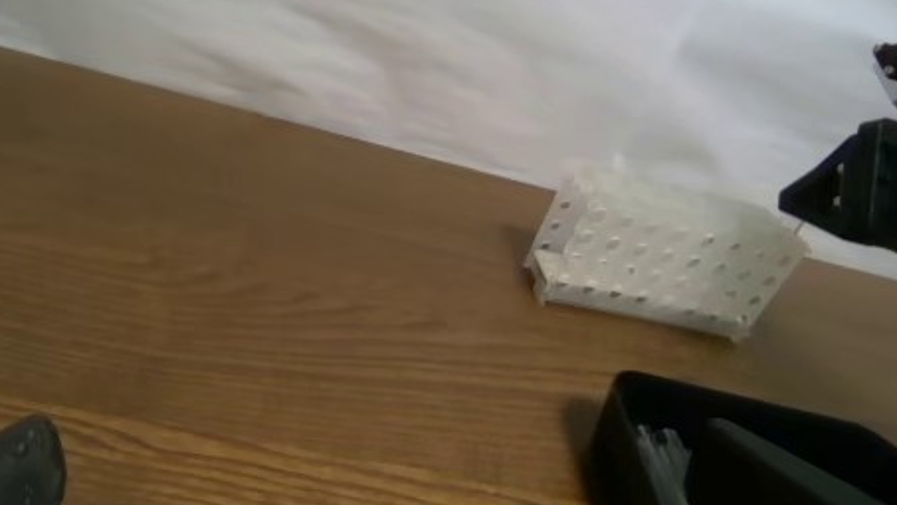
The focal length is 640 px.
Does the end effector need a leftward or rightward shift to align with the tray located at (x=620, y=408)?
right
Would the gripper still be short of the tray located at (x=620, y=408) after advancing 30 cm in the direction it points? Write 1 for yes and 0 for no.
0
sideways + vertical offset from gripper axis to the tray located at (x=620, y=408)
right 11.7 cm, down 15.8 cm
